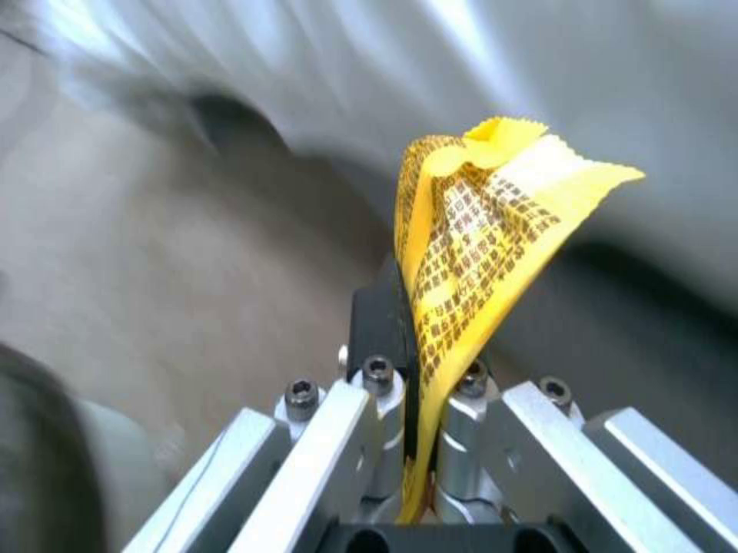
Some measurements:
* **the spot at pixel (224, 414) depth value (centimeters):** 57
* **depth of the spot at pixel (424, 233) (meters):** 0.12
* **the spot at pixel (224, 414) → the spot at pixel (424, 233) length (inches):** 21
